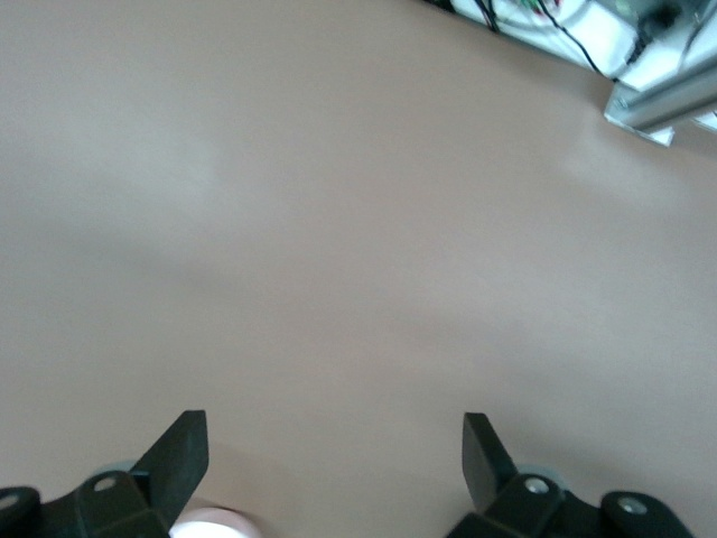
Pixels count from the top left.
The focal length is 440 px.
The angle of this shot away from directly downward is 3 degrees.
